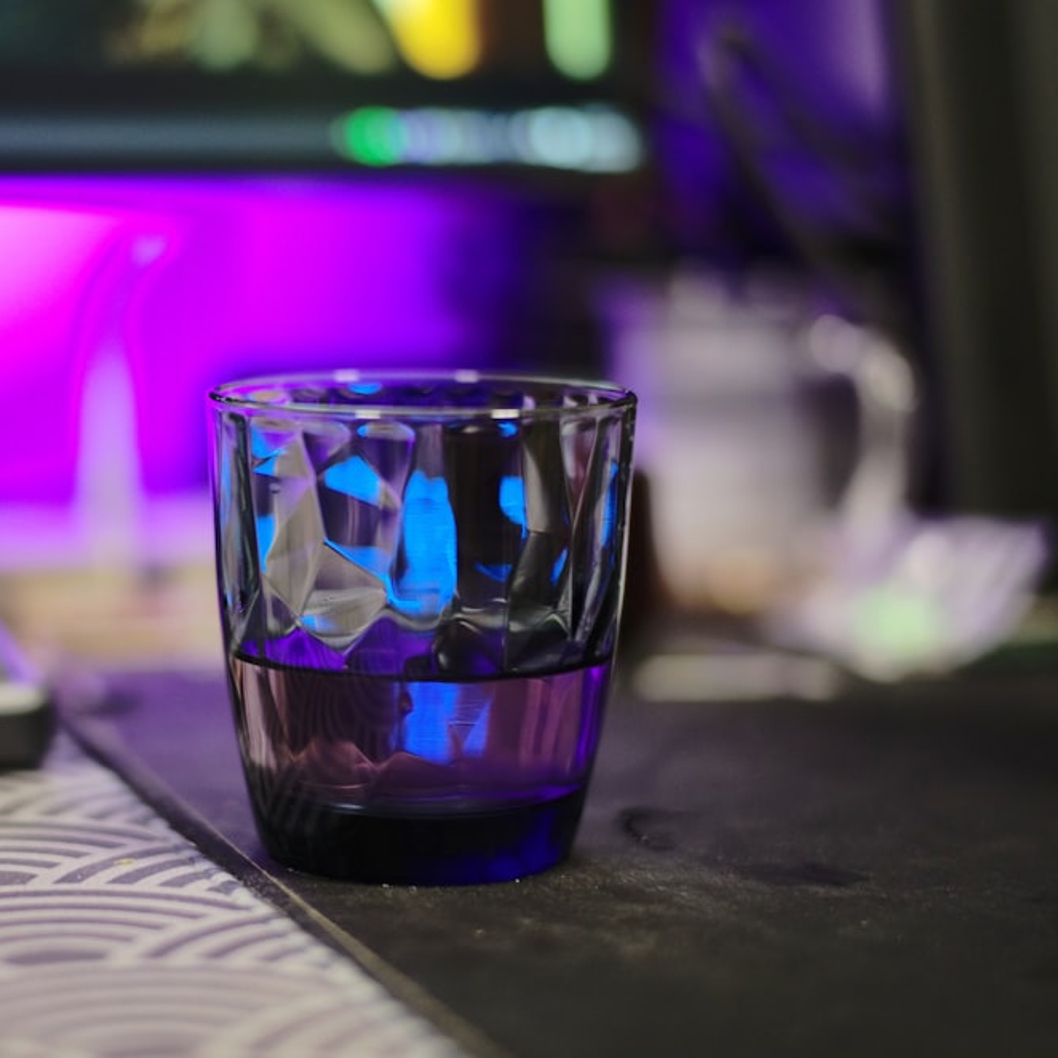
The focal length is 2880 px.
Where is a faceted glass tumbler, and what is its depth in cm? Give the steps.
Location: (419, 611)
Edges: (414, 879), (424, 376)
Size in the image = √((424 - 414)² + (879 - 376)²) = 503 px
Real size ≈ 9.4 cm
Distance from the camera = focal length × real size / size in the image = 2880 × 9.4 / 503 = 53.8 cm
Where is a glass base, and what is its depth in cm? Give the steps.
Location: (419, 839)
Edges: (262, 839), (572, 839)
Size in the image = 572 - 262 = 310 px
Real size ≈ 5.9 cm
Distance from the camera = focal length × real size / size in the image = 2880 × 5.9 / 310 = 54.8 cm
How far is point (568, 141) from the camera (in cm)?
82.6
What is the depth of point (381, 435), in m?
0.530
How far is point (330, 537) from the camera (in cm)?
53.8
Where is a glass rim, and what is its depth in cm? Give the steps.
Location: (400, 409)
Edges: (208, 393), (633, 397)
Size in the image = √((633 - 208)² + (397 - 393)²) = 425 px
Real size ≈ 8.5 cm
Distance from the camera = focal length × real size / size in the image = 2880 × 8.5 / 425 = 57.6 cm
